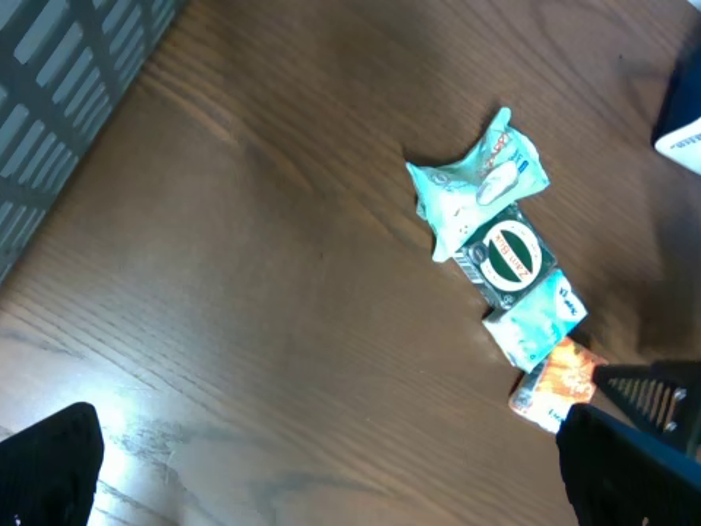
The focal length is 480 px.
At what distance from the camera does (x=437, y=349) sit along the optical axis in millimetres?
391

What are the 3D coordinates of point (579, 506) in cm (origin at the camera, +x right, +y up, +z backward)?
(4.1, -4.4, -8.6)

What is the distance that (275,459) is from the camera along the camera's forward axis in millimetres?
353

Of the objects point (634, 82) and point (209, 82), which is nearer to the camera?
point (209, 82)

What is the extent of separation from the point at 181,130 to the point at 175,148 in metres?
0.013

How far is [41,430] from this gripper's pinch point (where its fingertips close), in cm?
5.1

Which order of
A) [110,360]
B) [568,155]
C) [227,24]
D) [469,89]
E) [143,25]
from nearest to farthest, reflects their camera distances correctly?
[143,25] → [110,360] → [227,24] → [469,89] → [568,155]

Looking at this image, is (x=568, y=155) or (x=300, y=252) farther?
(x=568, y=155)

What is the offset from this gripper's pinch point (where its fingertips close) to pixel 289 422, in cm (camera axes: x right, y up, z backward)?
(-4.1, -8.7, -26.1)

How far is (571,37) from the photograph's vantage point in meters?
0.430

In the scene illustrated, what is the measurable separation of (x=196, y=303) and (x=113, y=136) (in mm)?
130

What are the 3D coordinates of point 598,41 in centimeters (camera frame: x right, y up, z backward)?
(22.4, 20.1, -43.8)

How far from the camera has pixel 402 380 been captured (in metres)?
0.382

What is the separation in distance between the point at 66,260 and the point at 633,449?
1.106 ft

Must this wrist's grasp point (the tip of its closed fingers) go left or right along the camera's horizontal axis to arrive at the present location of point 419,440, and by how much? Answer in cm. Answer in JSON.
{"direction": "right", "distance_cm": 6.1}

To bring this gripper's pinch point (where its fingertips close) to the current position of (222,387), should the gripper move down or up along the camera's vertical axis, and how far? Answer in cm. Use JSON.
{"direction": "down", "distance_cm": 5.7}

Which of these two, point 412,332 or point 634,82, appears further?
point 634,82

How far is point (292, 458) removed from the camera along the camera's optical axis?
1.170 ft

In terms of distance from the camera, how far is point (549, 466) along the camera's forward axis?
421 mm

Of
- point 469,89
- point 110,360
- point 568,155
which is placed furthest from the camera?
point 568,155

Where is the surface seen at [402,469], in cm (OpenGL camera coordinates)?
(4.1, -16.6, -38.2)

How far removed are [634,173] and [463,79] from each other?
189 millimetres

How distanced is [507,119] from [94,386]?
0.366 meters

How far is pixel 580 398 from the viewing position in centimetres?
39.1

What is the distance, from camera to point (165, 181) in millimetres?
331

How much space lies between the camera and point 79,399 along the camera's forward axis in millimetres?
314

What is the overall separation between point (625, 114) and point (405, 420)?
342 mm
